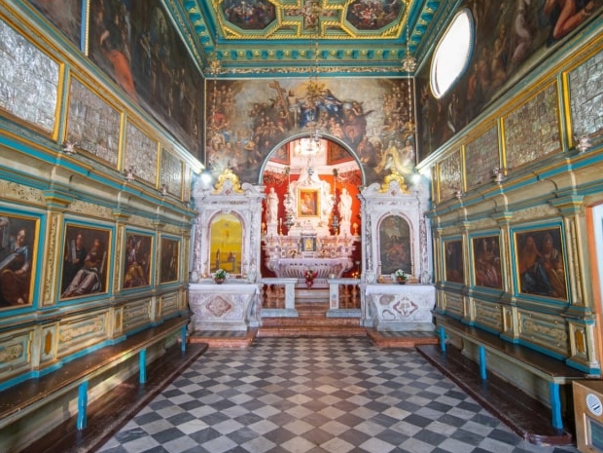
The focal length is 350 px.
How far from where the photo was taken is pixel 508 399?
196 inches

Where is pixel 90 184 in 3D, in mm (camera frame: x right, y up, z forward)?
(-3018, 619, 5045)

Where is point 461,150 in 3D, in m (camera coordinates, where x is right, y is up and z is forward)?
(3.56, 1.71, 7.69)

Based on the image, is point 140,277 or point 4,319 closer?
point 4,319

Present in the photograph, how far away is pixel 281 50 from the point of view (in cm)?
1063

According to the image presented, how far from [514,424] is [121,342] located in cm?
568

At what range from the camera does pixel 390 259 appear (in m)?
10.2

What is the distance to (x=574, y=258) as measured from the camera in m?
4.52

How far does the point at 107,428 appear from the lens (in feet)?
13.9

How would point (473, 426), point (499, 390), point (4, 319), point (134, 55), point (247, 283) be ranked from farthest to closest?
point (247, 283), point (134, 55), point (499, 390), point (473, 426), point (4, 319)

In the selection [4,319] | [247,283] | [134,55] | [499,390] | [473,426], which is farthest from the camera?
[247,283]

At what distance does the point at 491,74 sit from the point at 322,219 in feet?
36.2

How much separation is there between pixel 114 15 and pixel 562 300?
26.5 feet

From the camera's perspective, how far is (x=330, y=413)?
16.0 feet

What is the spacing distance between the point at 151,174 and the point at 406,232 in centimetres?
700

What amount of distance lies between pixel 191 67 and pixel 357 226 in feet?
33.2

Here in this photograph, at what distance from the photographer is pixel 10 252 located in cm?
386

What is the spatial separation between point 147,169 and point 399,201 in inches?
267

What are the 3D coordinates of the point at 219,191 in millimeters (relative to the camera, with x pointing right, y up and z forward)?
(-2426, 1075, 10375)

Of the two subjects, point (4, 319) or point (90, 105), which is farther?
point (90, 105)

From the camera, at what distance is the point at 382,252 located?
33.6ft

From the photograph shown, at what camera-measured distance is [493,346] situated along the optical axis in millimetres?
5405

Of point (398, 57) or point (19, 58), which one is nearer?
point (19, 58)
